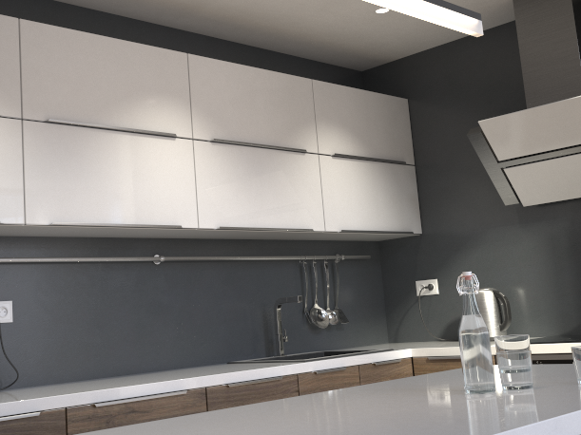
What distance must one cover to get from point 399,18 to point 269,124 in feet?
2.94

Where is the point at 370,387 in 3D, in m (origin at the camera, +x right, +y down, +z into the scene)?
(0.21, 0.44, 2.24)

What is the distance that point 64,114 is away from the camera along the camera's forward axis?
10.6 feet

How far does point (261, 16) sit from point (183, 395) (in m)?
1.91

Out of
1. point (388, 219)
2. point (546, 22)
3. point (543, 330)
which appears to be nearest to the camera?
point (546, 22)

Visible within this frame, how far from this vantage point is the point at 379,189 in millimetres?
4609

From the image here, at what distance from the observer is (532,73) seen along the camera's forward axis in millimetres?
4041

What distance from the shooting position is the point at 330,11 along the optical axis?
4.09 m

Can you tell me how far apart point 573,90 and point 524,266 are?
98 cm

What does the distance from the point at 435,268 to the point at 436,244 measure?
0.13 meters

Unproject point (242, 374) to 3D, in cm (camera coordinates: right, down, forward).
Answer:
(-19, 62, 334)

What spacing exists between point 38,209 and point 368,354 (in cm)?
166

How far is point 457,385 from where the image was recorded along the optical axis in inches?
83.3

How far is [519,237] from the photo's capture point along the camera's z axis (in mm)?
4413

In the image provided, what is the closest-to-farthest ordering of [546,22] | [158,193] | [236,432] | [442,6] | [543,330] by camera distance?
[236,432]
[442,6]
[158,193]
[546,22]
[543,330]

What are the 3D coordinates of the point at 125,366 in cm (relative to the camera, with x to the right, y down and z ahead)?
(-71, 64, 366)

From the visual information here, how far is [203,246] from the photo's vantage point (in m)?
4.07

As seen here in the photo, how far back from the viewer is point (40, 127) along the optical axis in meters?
3.16

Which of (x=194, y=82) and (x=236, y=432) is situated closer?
(x=236, y=432)

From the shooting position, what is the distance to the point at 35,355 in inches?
133

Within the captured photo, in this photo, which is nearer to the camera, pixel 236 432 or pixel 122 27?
pixel 236 432

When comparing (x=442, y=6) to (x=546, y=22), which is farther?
(x=546, y=22)

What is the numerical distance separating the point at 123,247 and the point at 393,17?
1.78 m
